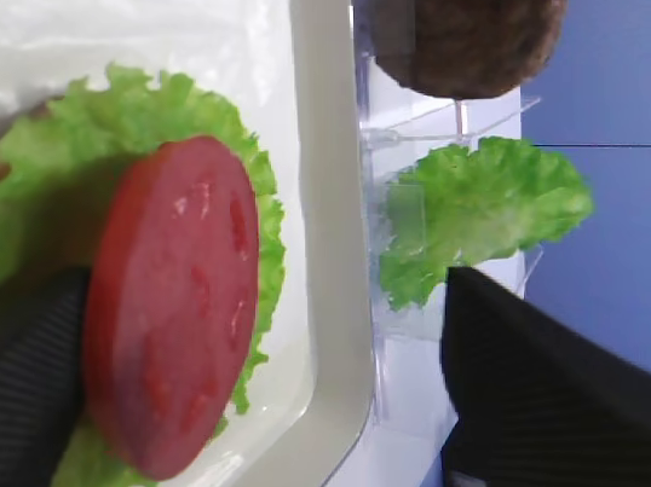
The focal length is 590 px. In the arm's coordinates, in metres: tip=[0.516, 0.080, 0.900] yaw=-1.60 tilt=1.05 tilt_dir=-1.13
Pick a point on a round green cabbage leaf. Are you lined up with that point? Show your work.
Round green cabbage leaf: pixel (39, 151)
Where the gripper would land if lowered vertically: (194, 298)
Error right in the image ≈ -0.022 m
Error up in the image ≈ 0.032 m
Image right, in the arm's axes = (cos(yaw), sin(yaw)) = (cos(-1.60), sin(-1.60)) = (-0.029, -1.000)
Image up, in the arm's axes = (-sin(yaw), cos(yaw)) = (1.000, -0.029)
Move = error right · image right + error up · image up = -0.022 · (-0.029, -1.000) + 0.032 · (1.000, -0.029) = (0.033, 0.021) m
Goal = tip + move = (0.516, 0.080) + (0.033, 0.021) = (0.549, 0.101) m
Distance to move = √(0.033² + 0.021²) = 0.039 m
Lined up (within 0.02 m)? 0.039 ≥ 0.02, so no
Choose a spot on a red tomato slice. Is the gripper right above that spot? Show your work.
Red tomato slice: pixel (172, 308)
Where the gripper would land if lowered vertically: (194, 298)
Error right in the image ≈ -0.009 m
Error up in the image ≈ -0.001 m
Image right, in the arm's axes = (cos(yaw), sin(yaw)) = (cos(-1.60), sin(-1.60)) = (-0.029, -1.000)
Image up, in the arm's axes = (-sin(yaw), cos(yaw)) = (1.000, -0.029)
Move = error right · image right + error up · image up = -0.009 · (-0.029, -1.000) + (-0.001) · (1.000, -0.029) = (-0.001, 0.009) m
Goal = tip + move = (0.516, 0.080) + (-0.001, 0.009) = (0.515, 0.089) m
Distance to move = √((-0.001)² + 0.009²) = 0.009 m
Lined up (within 0.02 m)? 0.009 < 0.02, so yes
